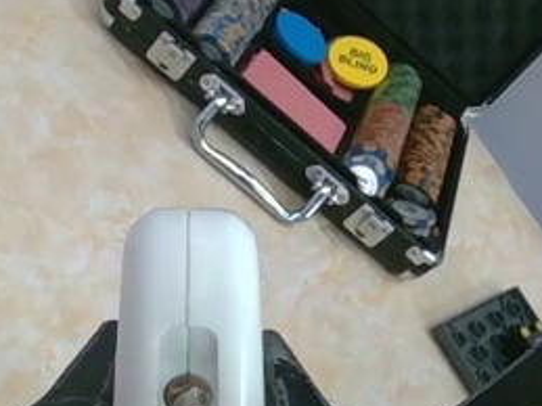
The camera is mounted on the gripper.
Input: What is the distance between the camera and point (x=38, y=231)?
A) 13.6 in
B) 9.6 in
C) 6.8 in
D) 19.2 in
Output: D) 19.2 in
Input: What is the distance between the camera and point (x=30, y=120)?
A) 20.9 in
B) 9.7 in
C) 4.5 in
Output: A) 20.9 in
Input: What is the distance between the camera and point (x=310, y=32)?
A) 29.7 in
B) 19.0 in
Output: A) 29.7 in
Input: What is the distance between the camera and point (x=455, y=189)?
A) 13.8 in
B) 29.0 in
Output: B) 29.0 in
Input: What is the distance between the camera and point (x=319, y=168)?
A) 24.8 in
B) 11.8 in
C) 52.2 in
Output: A) 24.8 in
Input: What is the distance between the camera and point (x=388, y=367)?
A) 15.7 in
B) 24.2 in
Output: B) 24.2 in
